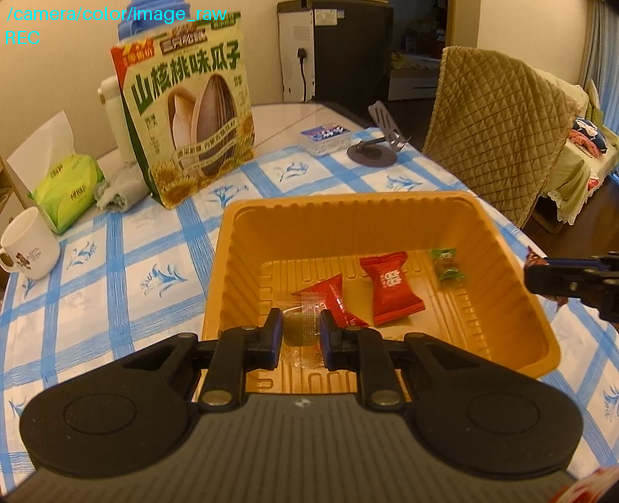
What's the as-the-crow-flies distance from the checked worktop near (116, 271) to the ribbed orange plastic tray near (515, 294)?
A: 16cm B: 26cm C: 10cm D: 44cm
D
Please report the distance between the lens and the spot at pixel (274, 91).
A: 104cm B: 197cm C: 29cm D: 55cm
A
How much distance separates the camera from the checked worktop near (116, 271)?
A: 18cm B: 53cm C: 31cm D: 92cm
C
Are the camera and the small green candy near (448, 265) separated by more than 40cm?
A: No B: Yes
A
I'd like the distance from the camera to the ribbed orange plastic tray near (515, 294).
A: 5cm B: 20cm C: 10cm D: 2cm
B
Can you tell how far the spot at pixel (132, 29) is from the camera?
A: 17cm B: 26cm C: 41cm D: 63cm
B
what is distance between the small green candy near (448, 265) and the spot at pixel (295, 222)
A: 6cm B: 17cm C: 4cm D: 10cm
B
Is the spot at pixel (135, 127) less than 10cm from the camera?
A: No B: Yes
A
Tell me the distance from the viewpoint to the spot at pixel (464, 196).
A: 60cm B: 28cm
B
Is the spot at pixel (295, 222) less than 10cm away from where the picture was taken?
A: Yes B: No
B
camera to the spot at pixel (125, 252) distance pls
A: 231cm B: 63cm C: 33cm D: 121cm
C
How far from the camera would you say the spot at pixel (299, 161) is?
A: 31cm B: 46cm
B
